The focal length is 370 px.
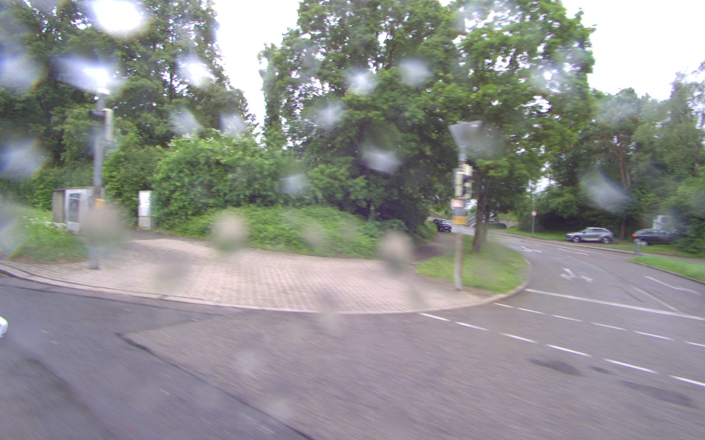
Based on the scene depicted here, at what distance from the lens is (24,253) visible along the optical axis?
24.1 ft

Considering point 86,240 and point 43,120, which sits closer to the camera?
point 86,240

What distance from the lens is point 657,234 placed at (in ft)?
106

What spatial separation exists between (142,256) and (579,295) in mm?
12223

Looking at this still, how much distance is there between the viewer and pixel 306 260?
36.2 ft

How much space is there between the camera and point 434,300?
785cm

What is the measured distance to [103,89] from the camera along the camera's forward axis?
7.10 m

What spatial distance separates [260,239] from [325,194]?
15.0 feet

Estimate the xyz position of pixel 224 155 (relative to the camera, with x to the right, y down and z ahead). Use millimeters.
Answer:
(-5117, -2462, 14780)

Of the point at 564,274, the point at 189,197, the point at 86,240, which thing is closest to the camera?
the point at 86,240

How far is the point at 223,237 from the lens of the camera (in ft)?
40.6

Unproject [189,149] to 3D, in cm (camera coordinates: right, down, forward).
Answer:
(-634, -265, 1449)

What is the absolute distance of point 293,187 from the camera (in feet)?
48.0

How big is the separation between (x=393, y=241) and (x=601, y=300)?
8842 millimetres

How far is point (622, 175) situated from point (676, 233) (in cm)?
1326

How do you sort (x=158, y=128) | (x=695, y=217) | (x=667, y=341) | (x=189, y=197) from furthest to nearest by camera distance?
(x=695, y=217) → (x=158, y=128) → (x=189, y=197) → (x=667, y=341)

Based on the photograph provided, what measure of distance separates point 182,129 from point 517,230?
4555cm

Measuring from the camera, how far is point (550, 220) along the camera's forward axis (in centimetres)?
5203

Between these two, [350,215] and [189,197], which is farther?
[350,215]

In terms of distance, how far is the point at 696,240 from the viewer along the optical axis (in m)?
28.2

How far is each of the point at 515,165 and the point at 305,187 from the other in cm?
937

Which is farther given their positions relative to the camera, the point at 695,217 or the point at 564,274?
the point at 695,217

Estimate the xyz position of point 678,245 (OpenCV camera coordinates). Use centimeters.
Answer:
(2611, 200, 2941)
